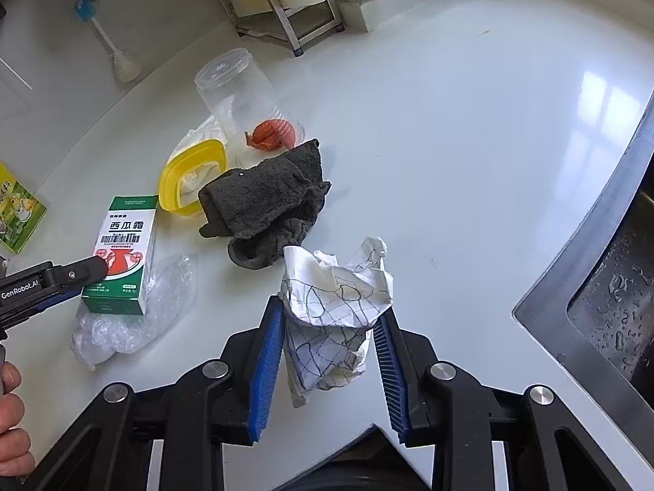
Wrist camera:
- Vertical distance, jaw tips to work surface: 6.0 cm
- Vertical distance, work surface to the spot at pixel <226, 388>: 11.4 cm
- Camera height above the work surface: 18.3 cm
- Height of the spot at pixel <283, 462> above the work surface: 0.0 cm
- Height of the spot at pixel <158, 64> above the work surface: 4.1 cm
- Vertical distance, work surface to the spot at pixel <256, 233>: 1.6 cm
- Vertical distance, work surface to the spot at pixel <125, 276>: 3.5 cm
